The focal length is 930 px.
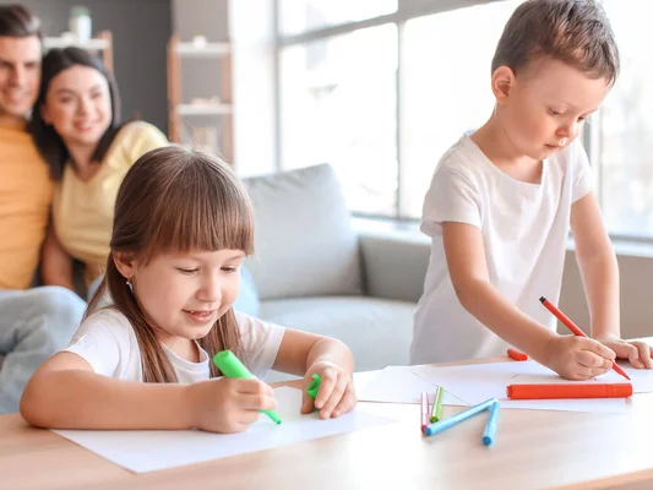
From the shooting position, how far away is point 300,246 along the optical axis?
3234 mm

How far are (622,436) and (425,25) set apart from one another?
12.8ft

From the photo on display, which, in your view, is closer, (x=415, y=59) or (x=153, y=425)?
(x=153, y=425)

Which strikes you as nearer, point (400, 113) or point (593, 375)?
point (593, 375)

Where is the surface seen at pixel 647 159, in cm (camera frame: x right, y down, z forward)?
(119, -32, 346)

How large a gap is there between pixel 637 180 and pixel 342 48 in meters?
2.36

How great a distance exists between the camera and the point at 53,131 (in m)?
2.55

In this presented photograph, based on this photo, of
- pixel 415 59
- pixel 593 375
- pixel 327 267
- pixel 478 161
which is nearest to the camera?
pixel 593 375

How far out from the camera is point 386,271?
10.6 ft

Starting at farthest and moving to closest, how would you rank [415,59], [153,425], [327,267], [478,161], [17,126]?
[415,59], [327,267], [17,126], [478,161], [153,425]

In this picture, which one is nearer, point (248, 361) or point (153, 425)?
point (153, 425)

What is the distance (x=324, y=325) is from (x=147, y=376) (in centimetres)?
161

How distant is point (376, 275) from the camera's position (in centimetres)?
329

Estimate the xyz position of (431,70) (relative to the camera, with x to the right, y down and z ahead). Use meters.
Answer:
(0.53, -0.88, 4.68)

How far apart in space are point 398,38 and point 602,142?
162 centimetres

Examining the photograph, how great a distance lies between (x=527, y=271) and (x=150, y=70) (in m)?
5.74

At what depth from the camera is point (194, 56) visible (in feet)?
21.1

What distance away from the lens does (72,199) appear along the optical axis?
2.50 metres

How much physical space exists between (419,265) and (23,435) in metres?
2.21

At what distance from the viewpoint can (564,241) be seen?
175 centimetres

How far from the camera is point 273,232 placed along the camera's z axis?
322 centimetres

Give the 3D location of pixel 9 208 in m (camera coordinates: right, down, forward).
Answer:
(-0.86, -0.10, 2.50)

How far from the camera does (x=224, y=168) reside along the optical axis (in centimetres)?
128
